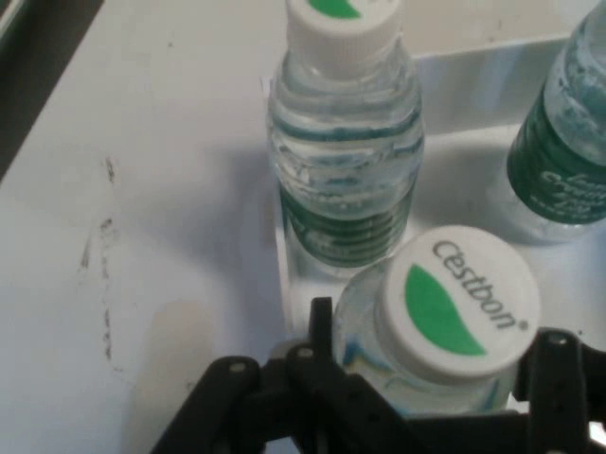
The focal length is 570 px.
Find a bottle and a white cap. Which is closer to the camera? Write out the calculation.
Bottle: at (346, 125), depth ≈ 18.5 cm
White cap: at (339, 37), depth ≈ 15.0 cm
Compare the depths: 15.0 < 18.5
Answer: white cap
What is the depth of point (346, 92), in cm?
17.3
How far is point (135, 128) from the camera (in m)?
0.36
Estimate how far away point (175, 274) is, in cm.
32.6
